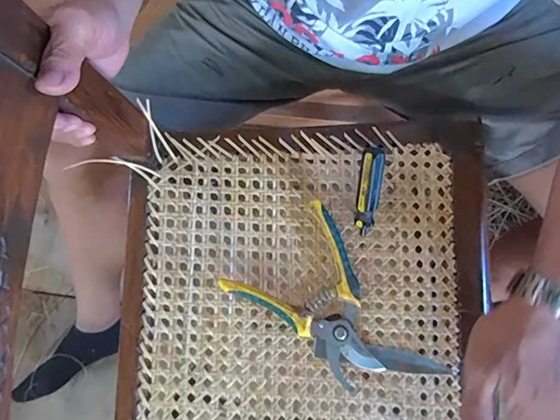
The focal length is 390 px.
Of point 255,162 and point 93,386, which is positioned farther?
point 93,386

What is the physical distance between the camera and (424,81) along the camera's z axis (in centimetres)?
47.8

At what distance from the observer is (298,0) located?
37.2 cm

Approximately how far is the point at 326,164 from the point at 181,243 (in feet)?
0.611

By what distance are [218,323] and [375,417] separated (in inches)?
7.45

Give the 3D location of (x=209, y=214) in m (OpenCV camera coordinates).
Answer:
(-0.079, 0.005, 0.433)

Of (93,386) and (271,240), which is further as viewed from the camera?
(93,386)

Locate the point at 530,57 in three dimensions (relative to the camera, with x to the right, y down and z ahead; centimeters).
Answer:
(27.3, -16.6, 41.6)

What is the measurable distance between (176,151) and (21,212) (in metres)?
0.202

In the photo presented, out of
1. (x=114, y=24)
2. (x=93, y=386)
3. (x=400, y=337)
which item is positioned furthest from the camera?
(x=93, y=386)

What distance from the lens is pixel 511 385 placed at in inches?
12.84

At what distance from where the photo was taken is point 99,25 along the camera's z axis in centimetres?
28.2

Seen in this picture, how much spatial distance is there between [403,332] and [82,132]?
367 millimetres

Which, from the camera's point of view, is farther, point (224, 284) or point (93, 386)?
point (93, 386)

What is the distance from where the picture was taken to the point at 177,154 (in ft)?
1.455

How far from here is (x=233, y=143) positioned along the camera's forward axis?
443mm

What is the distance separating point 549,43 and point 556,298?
0.280 m

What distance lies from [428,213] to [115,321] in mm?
649

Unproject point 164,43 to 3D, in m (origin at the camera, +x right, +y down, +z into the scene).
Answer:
(-0.145, -0.208, 0.477)

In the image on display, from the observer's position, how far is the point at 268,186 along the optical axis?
43.5cm

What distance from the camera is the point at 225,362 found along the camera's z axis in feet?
1.354

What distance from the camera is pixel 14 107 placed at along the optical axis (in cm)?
24.6

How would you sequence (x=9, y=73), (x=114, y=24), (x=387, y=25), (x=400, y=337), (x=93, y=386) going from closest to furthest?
1. (x=9, y=73)
2. (x=114, y=24)
3. (x=387, y=25)
4. (x=400, y=337)
5. (x=93, y=386)
